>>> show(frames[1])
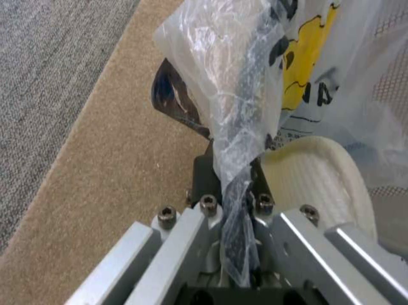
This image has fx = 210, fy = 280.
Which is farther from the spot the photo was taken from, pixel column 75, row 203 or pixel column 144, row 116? pixel column 144, row 116
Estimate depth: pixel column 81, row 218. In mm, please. 296 mm
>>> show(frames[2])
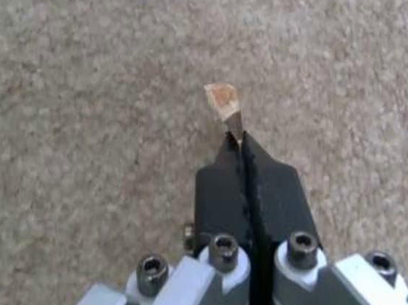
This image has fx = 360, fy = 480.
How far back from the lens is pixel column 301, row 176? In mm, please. 144 mm
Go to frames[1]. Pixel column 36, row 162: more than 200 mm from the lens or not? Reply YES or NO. YES
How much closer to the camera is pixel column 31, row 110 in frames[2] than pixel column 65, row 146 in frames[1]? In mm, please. 206 mm
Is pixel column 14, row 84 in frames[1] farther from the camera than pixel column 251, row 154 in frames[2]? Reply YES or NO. YES
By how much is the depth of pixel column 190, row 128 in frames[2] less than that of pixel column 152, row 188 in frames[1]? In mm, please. 191 mm
